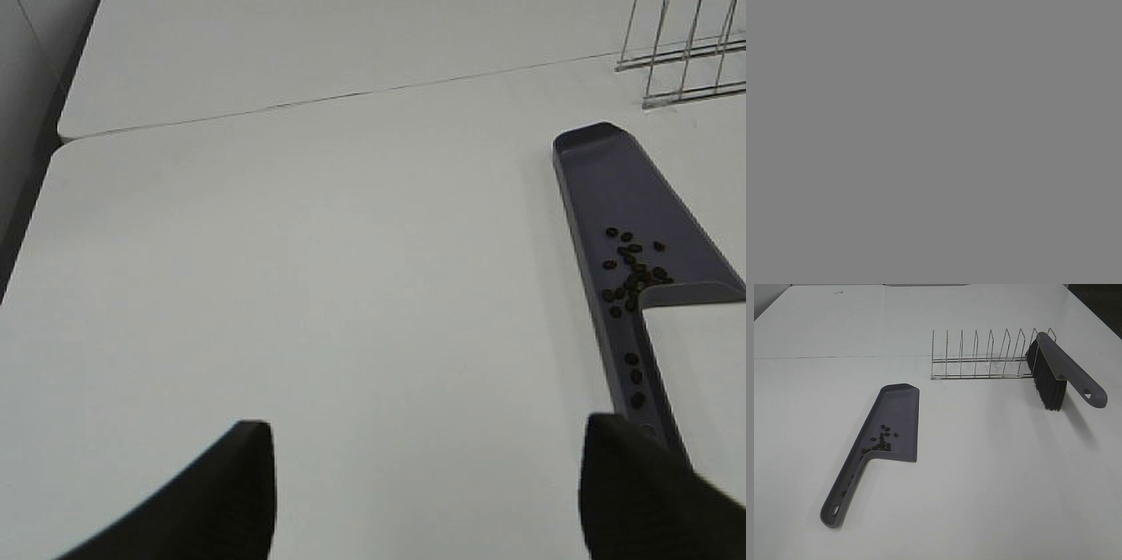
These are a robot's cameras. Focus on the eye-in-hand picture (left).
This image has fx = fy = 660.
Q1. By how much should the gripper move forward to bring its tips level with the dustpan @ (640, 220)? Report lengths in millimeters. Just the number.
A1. 406

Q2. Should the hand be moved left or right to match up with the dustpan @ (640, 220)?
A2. right

